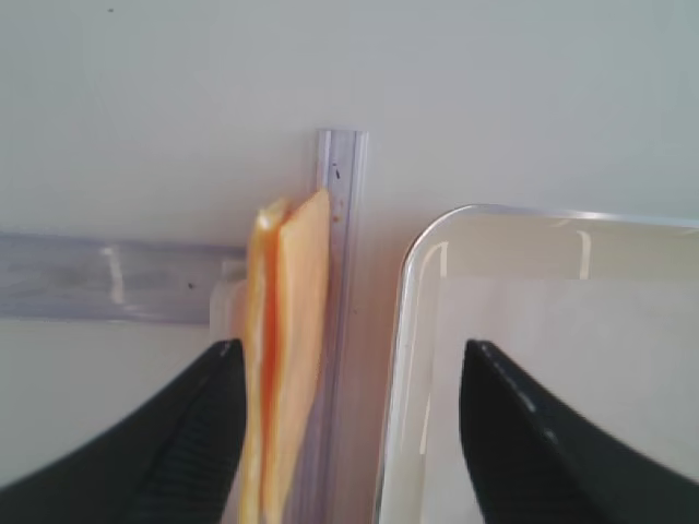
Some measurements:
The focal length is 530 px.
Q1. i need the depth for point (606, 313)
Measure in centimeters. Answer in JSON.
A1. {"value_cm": 23.8}

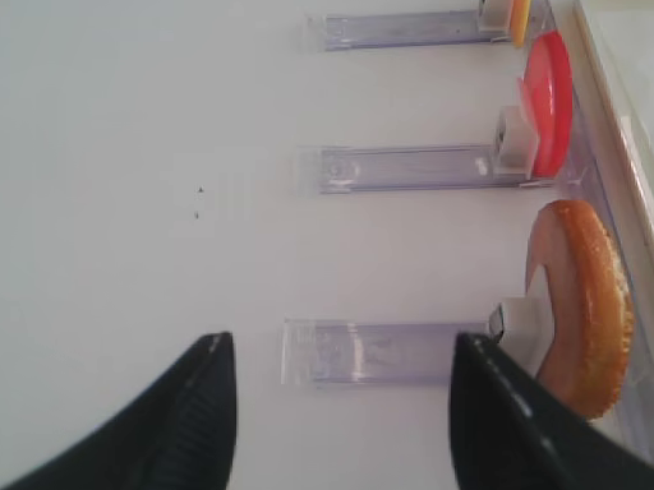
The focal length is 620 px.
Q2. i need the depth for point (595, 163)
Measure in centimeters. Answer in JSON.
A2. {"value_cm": 39.0}

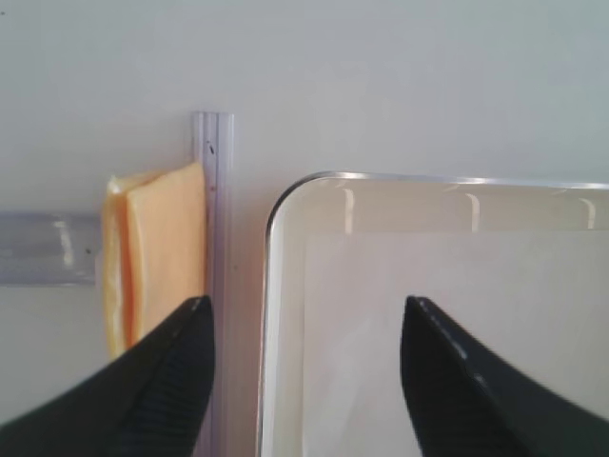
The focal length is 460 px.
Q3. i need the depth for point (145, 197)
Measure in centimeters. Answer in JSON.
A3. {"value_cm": 13.7}

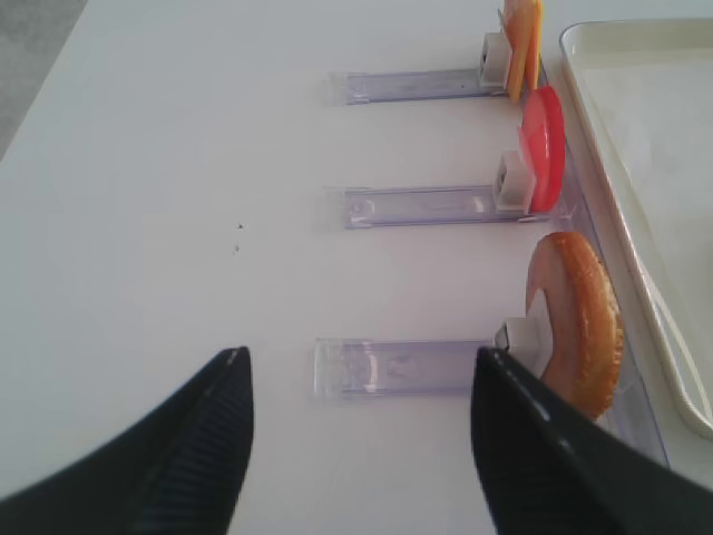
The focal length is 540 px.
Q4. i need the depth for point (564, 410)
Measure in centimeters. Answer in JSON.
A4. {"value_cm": 9.2}

